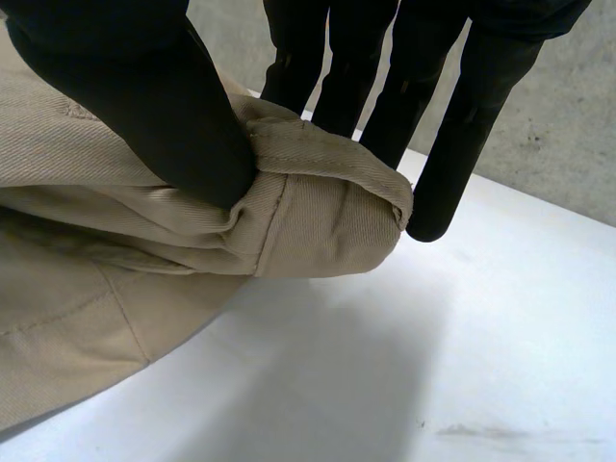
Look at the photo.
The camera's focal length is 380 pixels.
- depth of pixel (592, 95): 495 mm
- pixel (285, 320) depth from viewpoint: 182 mm
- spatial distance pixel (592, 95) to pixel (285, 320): 545 mm
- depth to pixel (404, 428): 144 mm
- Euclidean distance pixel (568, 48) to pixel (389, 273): 469 mm
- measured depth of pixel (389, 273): 243 mm
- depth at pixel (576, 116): 510 mm
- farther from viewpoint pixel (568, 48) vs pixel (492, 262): pixel (568, 48)
